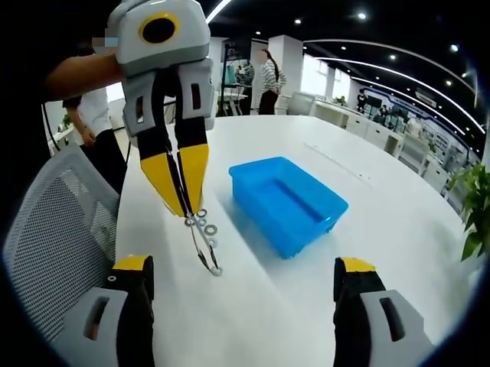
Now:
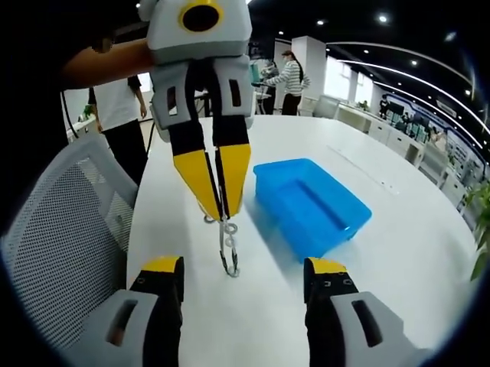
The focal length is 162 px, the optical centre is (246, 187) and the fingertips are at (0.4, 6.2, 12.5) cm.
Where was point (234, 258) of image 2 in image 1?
[213, 257]
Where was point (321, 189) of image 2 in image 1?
[297, 186]
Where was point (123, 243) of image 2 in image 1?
[110, 253]
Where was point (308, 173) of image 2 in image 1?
[284, 171]
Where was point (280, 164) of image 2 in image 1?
[256, 164]
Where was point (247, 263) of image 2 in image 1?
[228, 261]
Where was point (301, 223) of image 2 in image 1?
[277, 219]
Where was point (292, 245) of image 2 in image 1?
[271, 241]
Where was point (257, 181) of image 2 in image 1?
[233, 182]
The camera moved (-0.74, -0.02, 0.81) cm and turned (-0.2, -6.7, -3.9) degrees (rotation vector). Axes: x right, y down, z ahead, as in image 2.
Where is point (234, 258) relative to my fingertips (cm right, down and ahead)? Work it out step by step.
Match in image 1: (213, 257)
Lens distortion: small
Corrected for the turn = (213, 257) rotated by (0.2, 6.7, 3.9) degrees = (228, 253)
Disparity in x = 228 - 234 = -6 px, too small to triangulate
Estimated depth ≈ 16.8 cm
Right of the camera ≈ -1.3 cm
Down from the camera ≈ 7.9 cm
From the fingertips = (right, down, depth) - fingertips = (-1.3, 7.9, 16.8) - (0.4, 6.2, 12.5) = (-1.7, 1.7, 4.3) cm
Would the fingertips close on that exact spot? no
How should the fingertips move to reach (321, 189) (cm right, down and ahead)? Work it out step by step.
Match in image 1: (297, 186)
Lens distortion: small
Corrected for the turn = (297, 186) rotated by (0.2, 6.7, 3.9) degrees = (319, 190)
Disparity in x = 319 - 321 = -2 px, too small to triangulate
Estimated depth ≈ 27.1 cm
Right of the camera ≈ 13.5 cm
Down from the camera ≈ 0.5 cm
From the fingertips = (right, down, depth) - fingertips = (13.5, 0.5, 27.1) - (0.4, 6.2, 12.5) = (13.1, -5.7, 14.6) cm
Would the fingertips close on that exact spot? no
